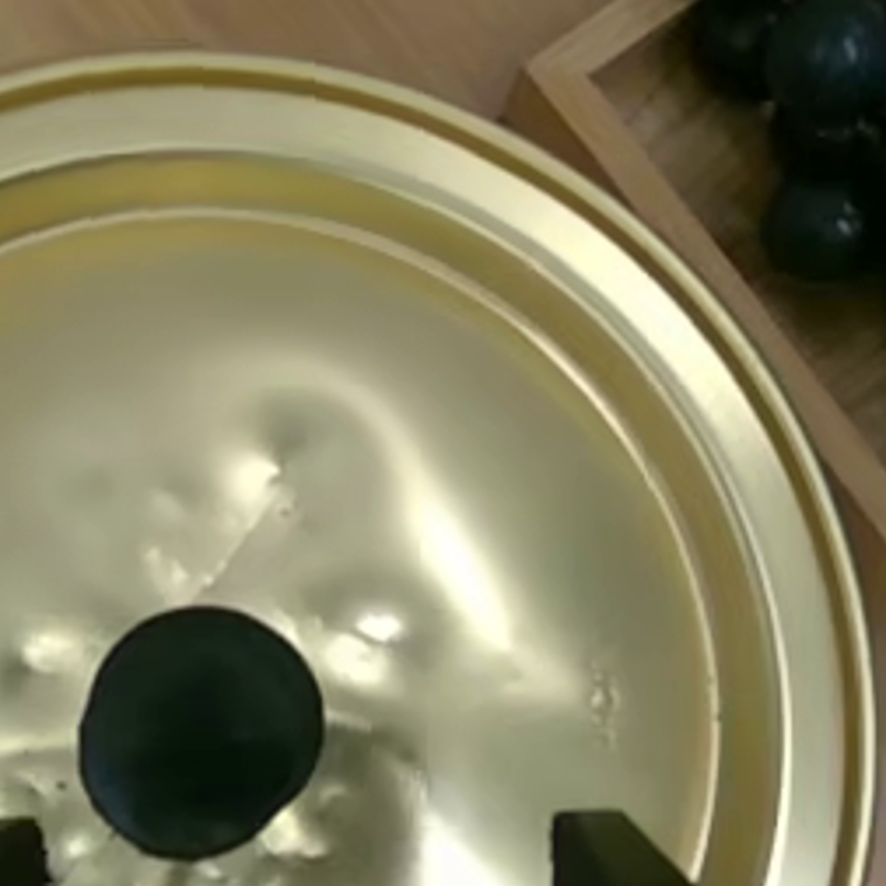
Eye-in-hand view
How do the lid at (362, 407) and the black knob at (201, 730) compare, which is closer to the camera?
The black knob.

